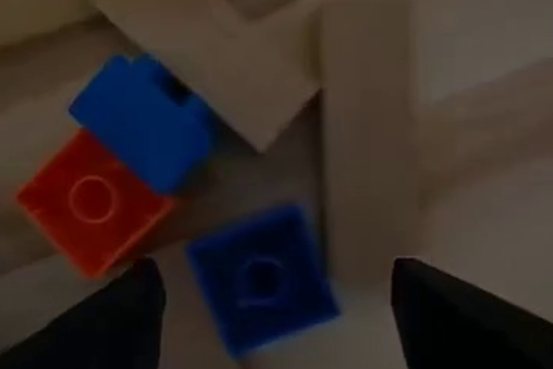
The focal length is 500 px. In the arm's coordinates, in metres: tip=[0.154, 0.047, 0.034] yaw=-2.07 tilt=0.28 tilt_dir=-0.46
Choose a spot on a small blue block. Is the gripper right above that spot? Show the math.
Small blue block: at (254, 262)
Where the gripper would land: (274, 255)
Gap right in the picture ≈ -0.006 m
Gap up in the picture ≈ -0.002 m
Picture right, in the arm's axes = (cos(yaw), sin(yaw)) = (cos(-2.07), sin(-2.07)) = (-0.479, -0.878)
Picture up, in the arm's axes = (-sin(yaw), cos(yaw)) = (0.878, -0.479)
Move = gap right * picture right + gap up * picture up = -0.006 * (-0.479, -0.878) + (-0.002) * (0.878, -0.479) = (0.001, 0.006) m
Goal = tip + move = (0.154, 0.047) + (0.001, 0.006) = (0.155, 0.053) m
Distance to move = sqrt(0.001^2 + 0.006^2) = 0.006 m
Lined up (within 0.02 m)? 0.006 < 0.02, so yes
